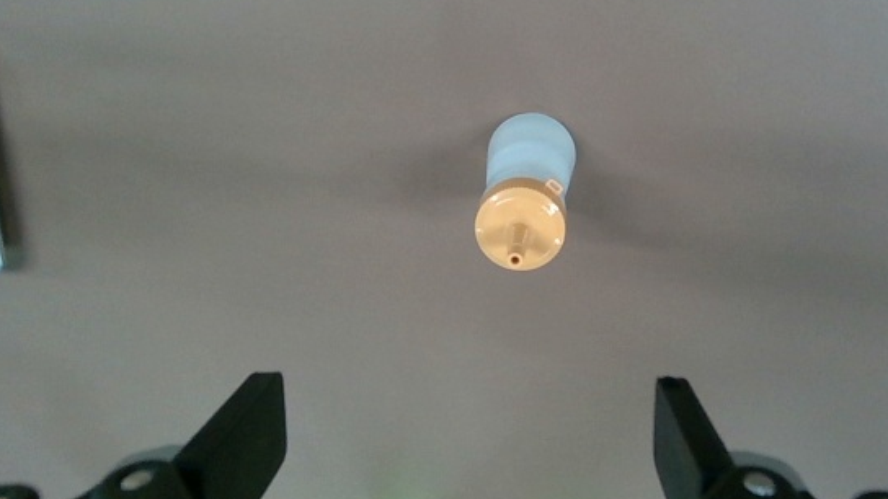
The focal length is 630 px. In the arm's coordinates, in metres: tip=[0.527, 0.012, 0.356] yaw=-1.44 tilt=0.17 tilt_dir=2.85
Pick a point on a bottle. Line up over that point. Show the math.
Bottle: at (528, 191)
Where the gripper would land: (529, 121)
Error right in the image ≈ 0.004 m
Error up in the image ≈ -0.013 m
Image right, in the arm's axes = (cos(yaw), sin(yaw)) = (cos(-1.44), sin(-1.44)) = (0.130, -0.991)
Image up, in the arm's axes = (-sin(yaw), cos(yaw)) = (0.991, 0.130)
Move = error right * image right + error up * image up = 0.004 * (0.130, -0.991) + (-0.013) * (0.991, 0.130) = (-0.012, -0.006) m
New position = tip + move = (0.527, 0.012) + (-0.012, -0.006) = (0.515, 0.006) m
Length of the move = sqrt((-0.012)^2 + (-0.006)^2) = 0.013 m
Lined up to begin with (within 0.02 m)? 0.013 < 0.02, so yes
